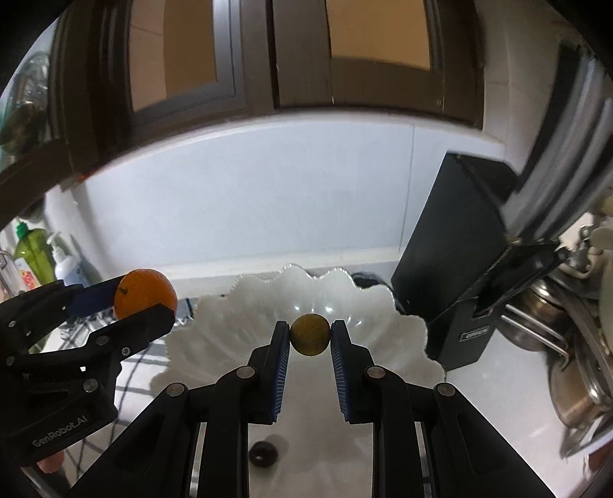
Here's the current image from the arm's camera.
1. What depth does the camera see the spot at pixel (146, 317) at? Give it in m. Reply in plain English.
The range from the camera to the spot at pixel (146, 317) is 0.099 metres.
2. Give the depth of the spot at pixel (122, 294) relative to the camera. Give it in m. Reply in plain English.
The camera sees the spot at pixel (122, 294) at a depth of 0.107 metres.
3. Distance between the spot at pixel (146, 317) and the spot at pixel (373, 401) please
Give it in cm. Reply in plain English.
Straight-line distance, the spot at pixel (146, 317) to the spot at pixel (373, 401): 11.2 centimetres.
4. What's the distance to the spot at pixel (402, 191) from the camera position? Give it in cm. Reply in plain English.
Seen from the camera, the spot at pixel (402, 191) lies at a depth of 30.1 centimetres.
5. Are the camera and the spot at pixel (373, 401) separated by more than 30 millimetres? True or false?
true
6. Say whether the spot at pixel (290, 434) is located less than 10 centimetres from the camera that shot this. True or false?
false
